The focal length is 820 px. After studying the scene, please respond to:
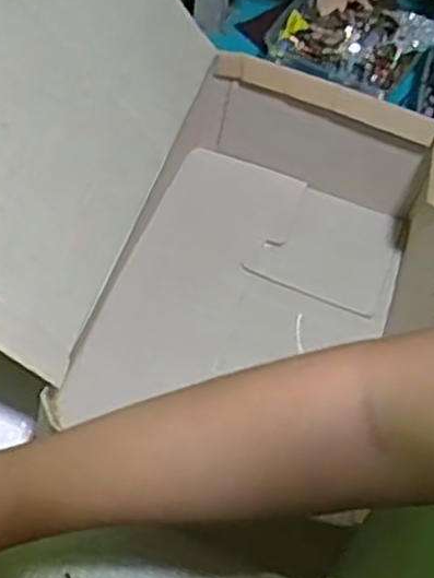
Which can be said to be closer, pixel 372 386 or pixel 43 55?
pixel 372 386

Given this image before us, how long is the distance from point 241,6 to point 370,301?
21.26 inches

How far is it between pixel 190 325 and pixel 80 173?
0.544ft

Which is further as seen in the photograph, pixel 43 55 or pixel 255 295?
pixel 255 295

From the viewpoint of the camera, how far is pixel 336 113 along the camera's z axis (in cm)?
62.5

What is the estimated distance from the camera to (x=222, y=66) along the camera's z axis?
2.083 feet

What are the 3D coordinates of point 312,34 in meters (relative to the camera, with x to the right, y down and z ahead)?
(0.109, -0.292, 0.923)

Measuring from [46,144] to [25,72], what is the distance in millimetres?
46

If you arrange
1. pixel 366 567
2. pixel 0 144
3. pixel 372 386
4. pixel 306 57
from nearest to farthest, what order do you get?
pixel 372 386
pixel 0 144
pixel 366 567
pixel 306 57

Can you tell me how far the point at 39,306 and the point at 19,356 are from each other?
3.4 cm

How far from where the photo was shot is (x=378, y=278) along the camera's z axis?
654 mm

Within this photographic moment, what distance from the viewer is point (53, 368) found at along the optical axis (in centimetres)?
45.2

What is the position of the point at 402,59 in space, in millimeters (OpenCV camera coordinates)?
(206, -255, 902)

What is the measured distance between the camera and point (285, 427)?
0.356 metres

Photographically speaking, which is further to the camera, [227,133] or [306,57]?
[306,57]

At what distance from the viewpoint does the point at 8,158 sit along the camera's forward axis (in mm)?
466

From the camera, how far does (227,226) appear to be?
658 millimetres

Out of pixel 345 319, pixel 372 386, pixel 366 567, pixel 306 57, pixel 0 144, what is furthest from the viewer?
pixel 306 57

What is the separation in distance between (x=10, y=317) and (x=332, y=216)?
33.1cm

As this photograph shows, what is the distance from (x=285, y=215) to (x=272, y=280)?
0.064 m

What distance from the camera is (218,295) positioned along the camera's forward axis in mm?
634

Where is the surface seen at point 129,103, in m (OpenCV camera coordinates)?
(-0.059, -0.126, 0.544)

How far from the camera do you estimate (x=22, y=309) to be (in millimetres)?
452
